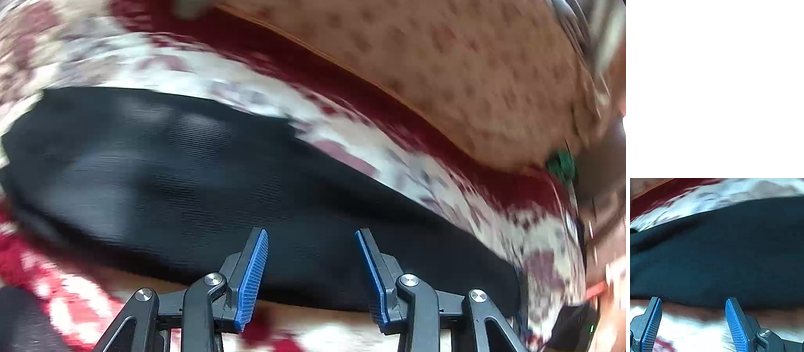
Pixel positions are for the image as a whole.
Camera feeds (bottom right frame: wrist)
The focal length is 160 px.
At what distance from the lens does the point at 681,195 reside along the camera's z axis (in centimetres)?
36.2

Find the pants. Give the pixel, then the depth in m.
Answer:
(756, 257), 0.135 m

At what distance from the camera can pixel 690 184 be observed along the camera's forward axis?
0.38 m

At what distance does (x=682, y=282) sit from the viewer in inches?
6.66

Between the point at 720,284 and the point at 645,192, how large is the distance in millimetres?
495

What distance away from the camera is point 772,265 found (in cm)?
12.4

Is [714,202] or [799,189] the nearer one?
[799,189]

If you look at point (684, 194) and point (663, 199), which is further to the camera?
point (663, 199)

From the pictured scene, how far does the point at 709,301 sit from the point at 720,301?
0.040 feet

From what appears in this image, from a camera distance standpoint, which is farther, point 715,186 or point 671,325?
point 715,186

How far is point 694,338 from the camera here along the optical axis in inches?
5.79

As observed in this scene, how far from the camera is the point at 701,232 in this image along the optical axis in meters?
0.18

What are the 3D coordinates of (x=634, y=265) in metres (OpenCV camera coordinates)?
(-0.132, 0.001, 0.244)

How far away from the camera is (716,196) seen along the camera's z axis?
25.4 centimetres

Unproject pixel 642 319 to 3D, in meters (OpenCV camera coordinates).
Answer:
(-0.042, 0.033, 0.085)

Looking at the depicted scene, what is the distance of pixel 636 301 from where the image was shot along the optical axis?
23.2 centimetres

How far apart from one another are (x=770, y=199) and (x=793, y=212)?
3.5cm

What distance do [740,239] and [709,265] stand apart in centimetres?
3.9
